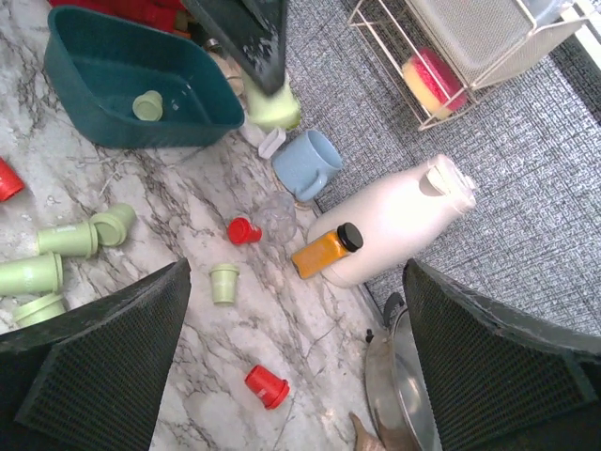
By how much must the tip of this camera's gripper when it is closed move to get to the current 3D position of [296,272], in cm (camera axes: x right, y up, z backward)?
(-0.4, -5.0, -41.9)

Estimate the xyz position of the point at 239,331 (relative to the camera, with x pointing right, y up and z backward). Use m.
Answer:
(-0.074, -0.123, -0.438)

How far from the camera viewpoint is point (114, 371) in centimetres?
8.8

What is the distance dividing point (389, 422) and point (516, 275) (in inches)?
12.58

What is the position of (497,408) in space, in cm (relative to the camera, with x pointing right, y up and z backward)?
(4.3, -4.0, -8.1)

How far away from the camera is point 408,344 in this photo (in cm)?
63.2

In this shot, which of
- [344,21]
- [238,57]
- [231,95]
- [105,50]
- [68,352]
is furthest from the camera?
[344,21]

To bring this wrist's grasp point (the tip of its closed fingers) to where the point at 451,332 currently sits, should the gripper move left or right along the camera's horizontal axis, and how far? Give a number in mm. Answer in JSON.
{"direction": "right", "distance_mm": 48}

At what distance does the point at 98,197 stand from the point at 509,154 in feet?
1.893

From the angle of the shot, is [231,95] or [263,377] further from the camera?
[231,95]

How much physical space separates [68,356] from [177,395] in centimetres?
32.0

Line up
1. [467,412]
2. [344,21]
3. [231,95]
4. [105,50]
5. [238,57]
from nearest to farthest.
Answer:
[467,412]
[238,57]
[105,50]
[231,95]
[344,21]

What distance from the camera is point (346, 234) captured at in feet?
1.697

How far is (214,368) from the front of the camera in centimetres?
39.1

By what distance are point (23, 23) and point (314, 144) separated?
43.4 centimetres

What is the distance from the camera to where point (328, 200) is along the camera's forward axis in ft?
2.470

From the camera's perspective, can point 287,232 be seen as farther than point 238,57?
Yes

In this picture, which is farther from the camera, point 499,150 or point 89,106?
point 499,150

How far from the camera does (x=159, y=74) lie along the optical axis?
556 mm

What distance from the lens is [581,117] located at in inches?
20.19

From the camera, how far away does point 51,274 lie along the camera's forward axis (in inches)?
11.50

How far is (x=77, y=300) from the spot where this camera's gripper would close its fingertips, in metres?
0.270

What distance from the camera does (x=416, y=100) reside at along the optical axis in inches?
21.92

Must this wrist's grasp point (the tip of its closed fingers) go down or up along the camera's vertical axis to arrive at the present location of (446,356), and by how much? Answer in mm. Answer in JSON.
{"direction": "down", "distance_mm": 20}

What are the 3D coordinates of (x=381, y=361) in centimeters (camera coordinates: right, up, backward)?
(11.2, -18.8, -51.9)

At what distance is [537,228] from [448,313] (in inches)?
22.39

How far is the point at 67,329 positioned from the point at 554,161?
25.16 inches
